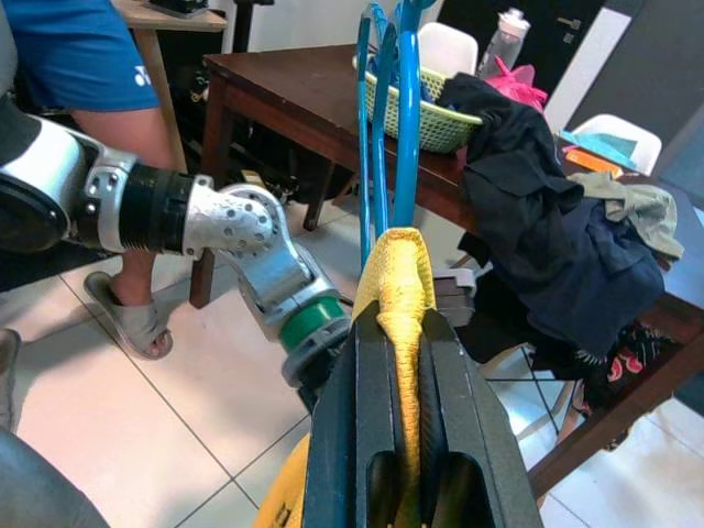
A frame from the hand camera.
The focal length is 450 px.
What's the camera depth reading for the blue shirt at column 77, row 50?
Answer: Around 64.8 cm.
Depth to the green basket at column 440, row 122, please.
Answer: Around 67.2 cm.
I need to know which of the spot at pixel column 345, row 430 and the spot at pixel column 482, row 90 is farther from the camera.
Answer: The spot at pixel column 482, row 90.
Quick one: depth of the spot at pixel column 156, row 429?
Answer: Around 89.1 cm.
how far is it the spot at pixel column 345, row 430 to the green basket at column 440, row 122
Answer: Around 65.9 cm.
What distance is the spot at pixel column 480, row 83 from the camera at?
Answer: Around 76.7 cm.
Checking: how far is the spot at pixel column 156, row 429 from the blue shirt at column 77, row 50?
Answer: Around 69.5 cm.
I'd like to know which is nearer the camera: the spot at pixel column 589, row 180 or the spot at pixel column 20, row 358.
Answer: The spot at pixel column 589, row 180.
